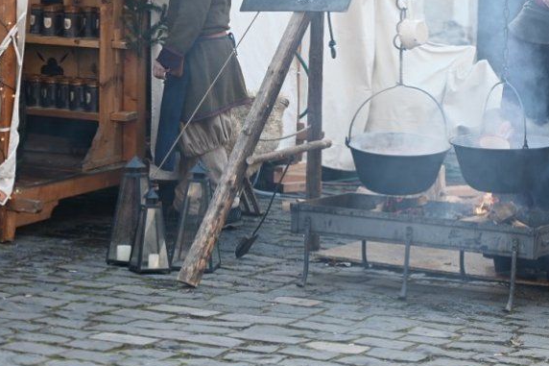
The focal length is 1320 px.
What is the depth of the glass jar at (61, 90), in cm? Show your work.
Endpoints: (62, 76), (60, 108)
Physical size ~ 20.0 cm
Apparent size = sqrt((62 - 60)**2 + (108 - 76)**2) = 32 px
Distance = focal length * physical size / apparent size = 1320 * 20.0 / 32 = 825.0 cm
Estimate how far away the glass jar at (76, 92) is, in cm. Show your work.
Endpoints: (77, 78), (76, 110)
Physical size ~ 19.9 cm
Apparent size = sqrt((77 - 76)**2 + (110 - 78)**2) = 32 px
Distance = focal length * physical size / apparent size = 1320 * 19.9 / 32 = 820.9 cm
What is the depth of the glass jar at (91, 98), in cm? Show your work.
Endpoints: (90, 80), (90, 112)
Physical size ~ 19.5 cm
Apparent size = 112 - 80 = 32 px
Distance = focal length * physical size / apparent size = 1320 * 19.5 / 32 = 804.4 cm
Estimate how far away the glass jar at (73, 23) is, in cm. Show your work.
Endpoints: (73, 5), (72, 37)
Physical size ~ 19.4 cm
Apparent size = sqrt((73 - 72)**2 + (37 - 5)**2) = 32 px
Distance = focal length * physical size / apparent size = 1320 * 19.4 / 32 = 800.2 cm
